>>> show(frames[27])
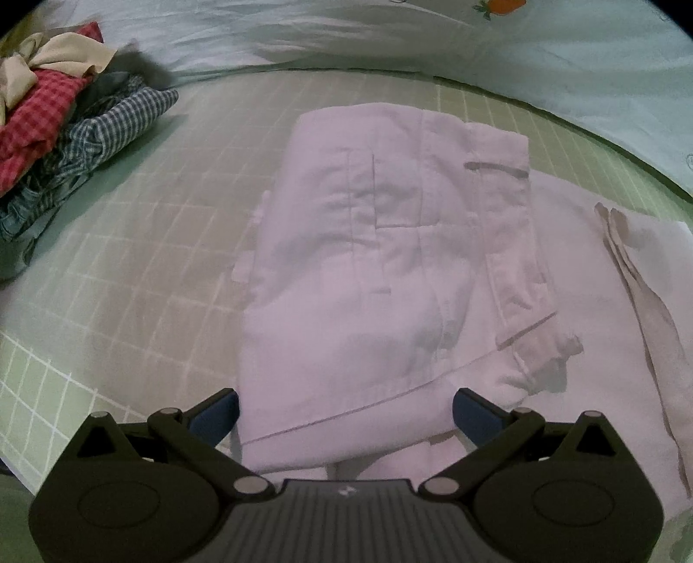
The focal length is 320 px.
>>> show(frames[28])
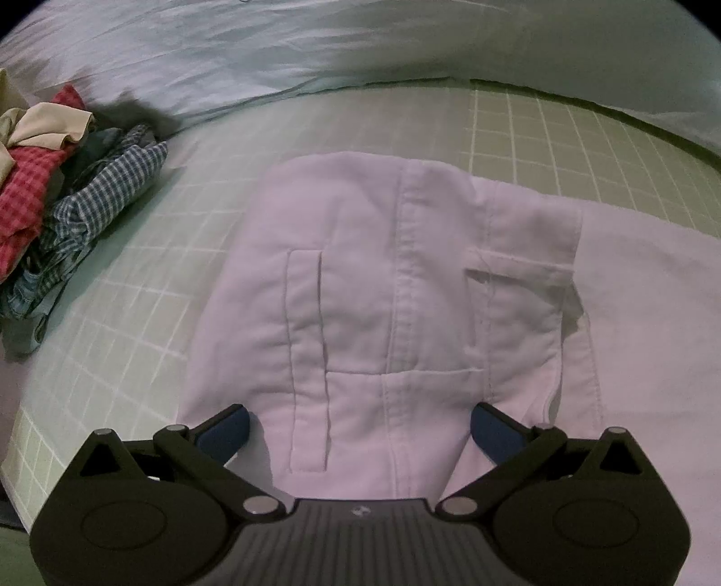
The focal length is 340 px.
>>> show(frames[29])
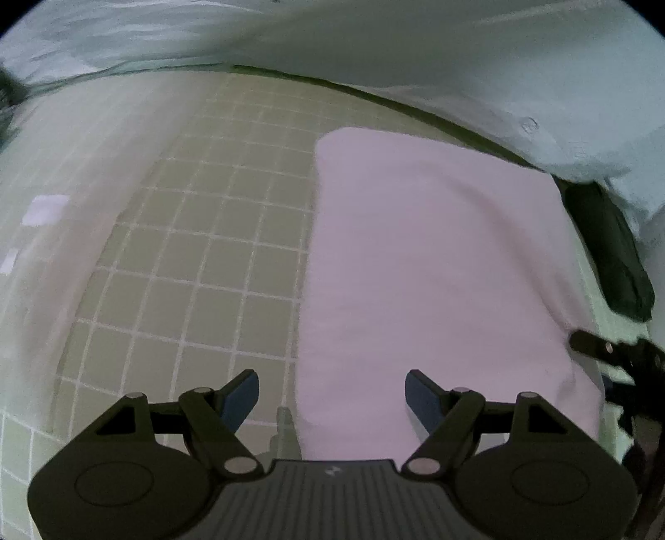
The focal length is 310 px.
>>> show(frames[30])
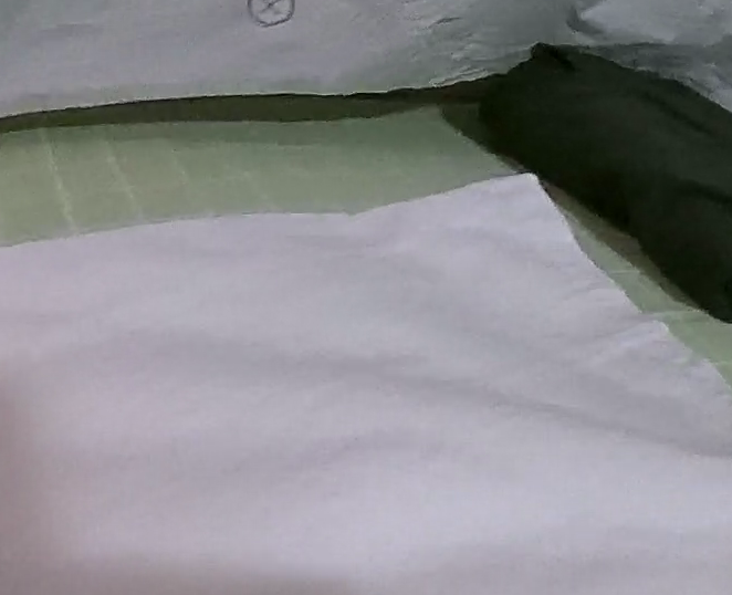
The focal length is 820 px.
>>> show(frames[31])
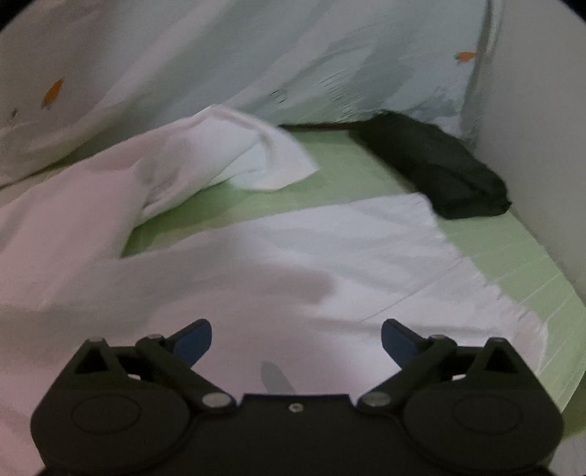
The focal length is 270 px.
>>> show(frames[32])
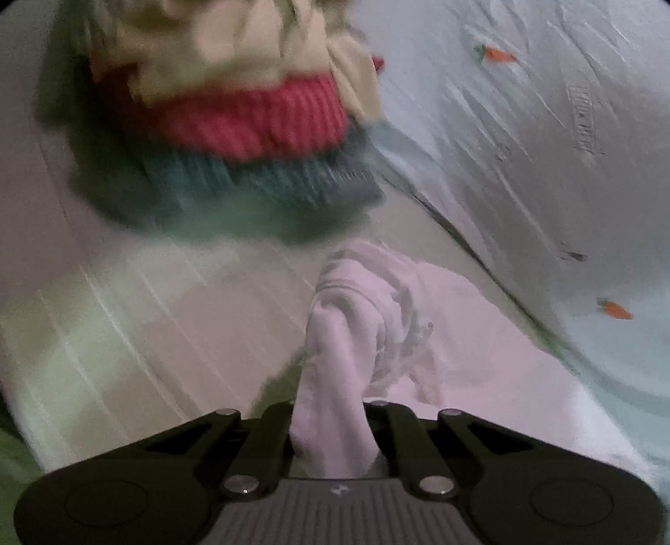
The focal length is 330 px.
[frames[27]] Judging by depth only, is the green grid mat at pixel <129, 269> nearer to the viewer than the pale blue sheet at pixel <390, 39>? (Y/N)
Y
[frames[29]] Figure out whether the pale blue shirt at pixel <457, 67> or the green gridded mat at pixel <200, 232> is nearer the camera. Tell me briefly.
The green gridded mat, it seems.
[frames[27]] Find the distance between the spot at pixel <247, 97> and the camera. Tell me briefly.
The spot at pixel <247, 97> sits about 37.1 centimetres away.
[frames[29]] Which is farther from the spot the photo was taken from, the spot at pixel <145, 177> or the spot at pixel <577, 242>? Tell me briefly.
That's the spot at pixel <577, 242>.
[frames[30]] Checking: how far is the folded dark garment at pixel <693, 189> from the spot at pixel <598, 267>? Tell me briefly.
Just about 8.5 centimetres.
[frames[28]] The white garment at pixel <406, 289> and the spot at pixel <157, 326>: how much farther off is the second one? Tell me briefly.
Approximately 10.8 centimetres.
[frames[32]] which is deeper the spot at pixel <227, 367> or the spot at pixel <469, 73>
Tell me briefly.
Looks like the spot at pixel <469, 73>.
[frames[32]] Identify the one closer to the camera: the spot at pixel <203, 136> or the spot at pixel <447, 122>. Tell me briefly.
The spot at pixel <203, 136>.
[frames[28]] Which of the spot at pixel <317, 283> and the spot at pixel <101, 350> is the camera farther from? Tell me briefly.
The more distant is the spot at pixel <101, 350>.
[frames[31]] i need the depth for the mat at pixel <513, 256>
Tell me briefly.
It's roughly 34.7 centimetres from the lens.
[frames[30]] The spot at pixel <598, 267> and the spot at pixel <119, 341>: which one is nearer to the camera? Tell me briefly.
Looks like the spot at pixel <119, 341>.
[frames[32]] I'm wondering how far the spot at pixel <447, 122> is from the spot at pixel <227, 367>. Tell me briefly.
Around 51.0 centimetres, point to point.
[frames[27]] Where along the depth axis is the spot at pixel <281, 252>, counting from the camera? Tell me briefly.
About 17.6 centimetres.
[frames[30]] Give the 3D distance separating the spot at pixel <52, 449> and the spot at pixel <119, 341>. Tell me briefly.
Looks like 6.2 centimetres.
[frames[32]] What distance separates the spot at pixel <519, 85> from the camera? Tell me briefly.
I'd estimate 41.6 centimetres.
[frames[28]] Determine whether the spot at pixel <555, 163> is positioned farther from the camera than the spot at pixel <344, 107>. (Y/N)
N
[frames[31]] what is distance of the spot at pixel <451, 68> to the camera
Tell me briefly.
41.7 centimetres or so.
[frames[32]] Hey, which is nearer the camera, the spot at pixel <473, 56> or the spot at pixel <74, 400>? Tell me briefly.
Closer: the spot at pixel <74, 400>
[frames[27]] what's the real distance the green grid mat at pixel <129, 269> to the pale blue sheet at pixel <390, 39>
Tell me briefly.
44.8 centimetres or so.
